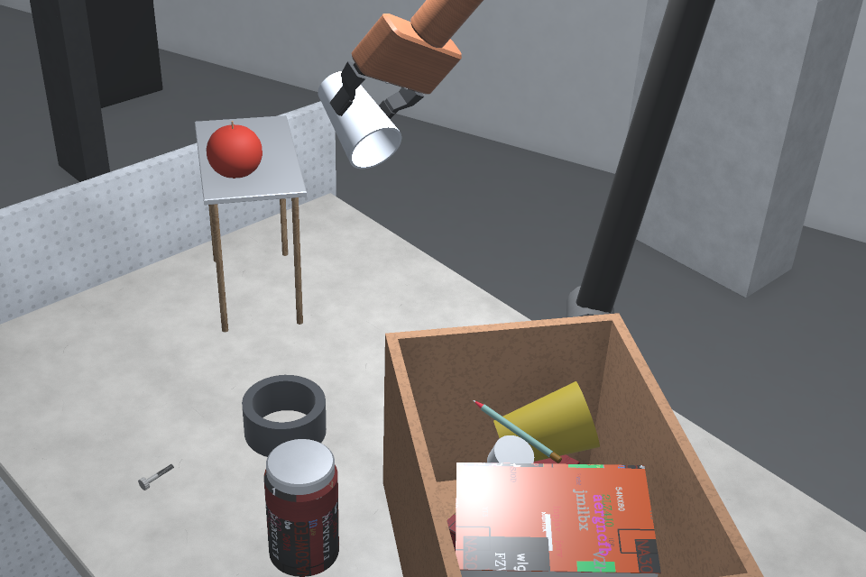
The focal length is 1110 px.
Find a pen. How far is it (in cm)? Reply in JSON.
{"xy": [520, 432], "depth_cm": 114.9}
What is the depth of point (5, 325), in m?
1.527
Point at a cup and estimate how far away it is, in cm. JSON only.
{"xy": [556, 423], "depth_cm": 116.8}
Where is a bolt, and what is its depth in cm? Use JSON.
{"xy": [146, 482], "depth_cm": 127.5}
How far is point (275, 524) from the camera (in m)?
1.147
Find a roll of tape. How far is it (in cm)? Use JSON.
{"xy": [282, 399], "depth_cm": 139.3}
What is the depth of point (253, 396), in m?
1.351
